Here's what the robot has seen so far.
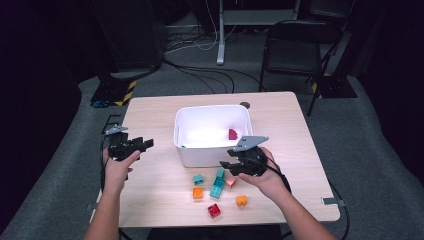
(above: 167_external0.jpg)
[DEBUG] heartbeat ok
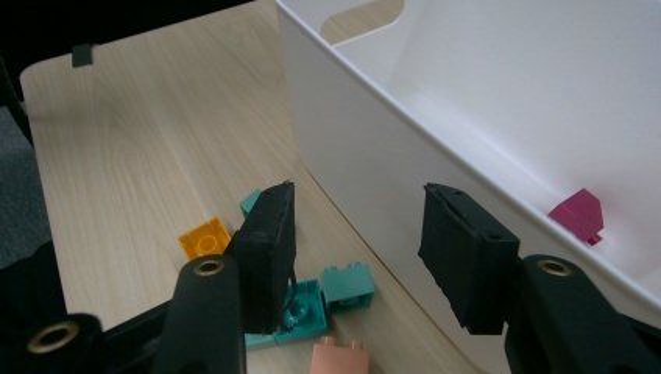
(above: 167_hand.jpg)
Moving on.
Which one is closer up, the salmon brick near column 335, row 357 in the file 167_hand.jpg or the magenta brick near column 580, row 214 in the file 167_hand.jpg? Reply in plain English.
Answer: The salmon brick is closer.
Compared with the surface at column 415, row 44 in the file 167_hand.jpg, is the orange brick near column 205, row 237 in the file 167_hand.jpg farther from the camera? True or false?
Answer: false
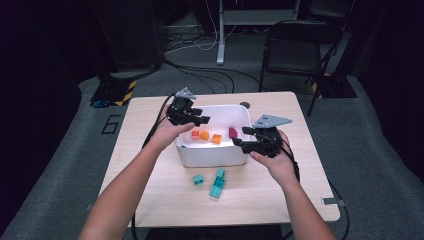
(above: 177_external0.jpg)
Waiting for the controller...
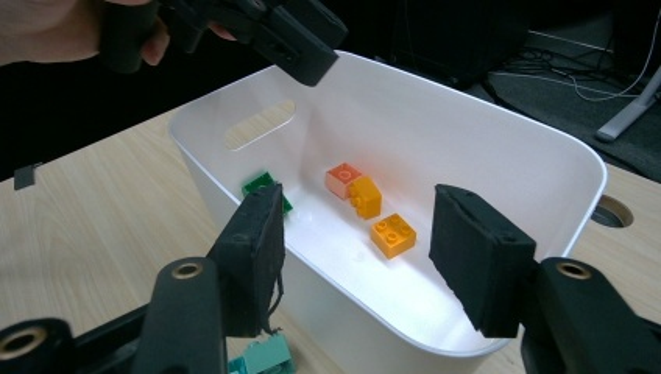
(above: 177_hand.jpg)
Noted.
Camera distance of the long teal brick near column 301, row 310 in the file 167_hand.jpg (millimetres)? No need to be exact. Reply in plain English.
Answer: Depth: 216 millimetres.
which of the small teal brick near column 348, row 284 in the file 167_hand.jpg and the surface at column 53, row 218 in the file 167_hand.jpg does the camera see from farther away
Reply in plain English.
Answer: Probably the surface at column 53, row 218 in the file 167_hand.jpg.
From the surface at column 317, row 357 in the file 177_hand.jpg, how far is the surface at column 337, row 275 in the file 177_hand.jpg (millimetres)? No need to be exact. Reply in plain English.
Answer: Roughly 74 millimetres.
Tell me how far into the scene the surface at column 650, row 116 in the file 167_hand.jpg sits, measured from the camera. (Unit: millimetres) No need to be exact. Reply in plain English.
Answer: The surface at column 650, row 116 in the file 167_hand.jpg sits about 213 millimetres away.
